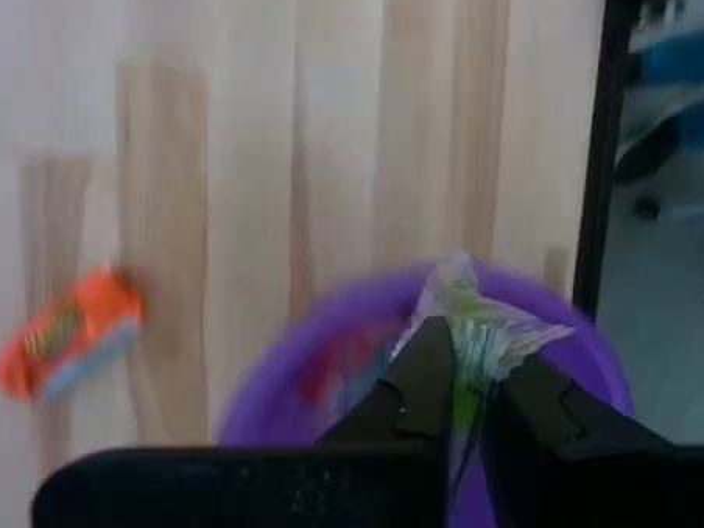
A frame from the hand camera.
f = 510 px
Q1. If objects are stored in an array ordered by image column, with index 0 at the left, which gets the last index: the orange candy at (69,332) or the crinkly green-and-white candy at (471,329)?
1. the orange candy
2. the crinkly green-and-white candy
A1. 2

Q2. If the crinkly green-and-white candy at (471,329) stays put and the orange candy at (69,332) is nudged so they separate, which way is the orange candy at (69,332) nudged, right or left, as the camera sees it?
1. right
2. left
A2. 2

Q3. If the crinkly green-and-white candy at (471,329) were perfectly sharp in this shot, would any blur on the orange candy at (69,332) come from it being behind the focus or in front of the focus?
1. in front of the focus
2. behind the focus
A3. 2

